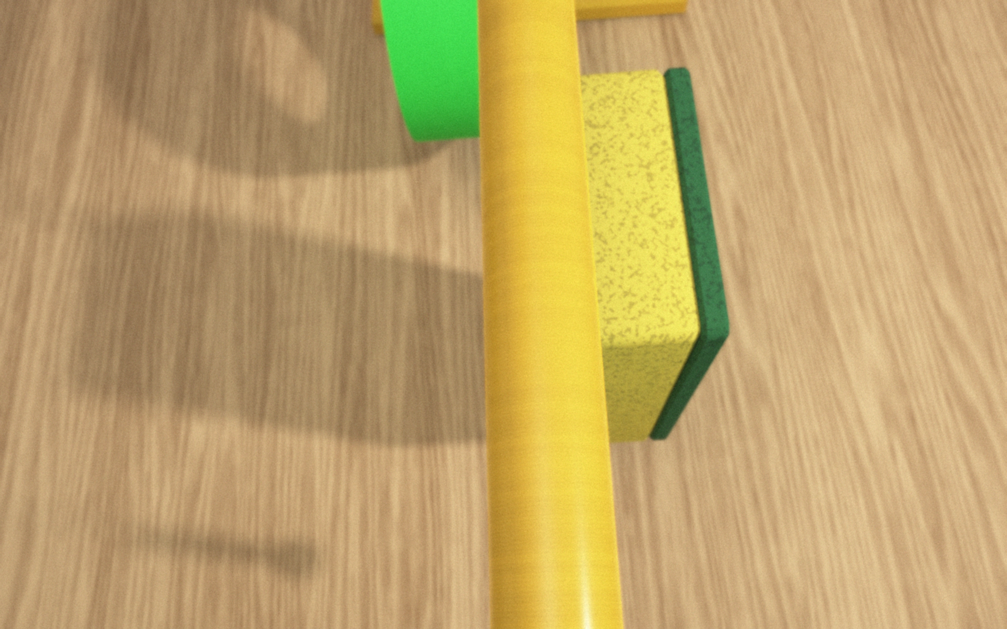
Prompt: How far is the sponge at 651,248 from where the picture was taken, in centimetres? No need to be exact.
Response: 17 centimeters

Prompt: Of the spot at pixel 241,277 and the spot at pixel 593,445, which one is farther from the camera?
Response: the spot at pixel 241,277

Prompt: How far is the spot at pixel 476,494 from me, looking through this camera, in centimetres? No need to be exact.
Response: 32 centimeters

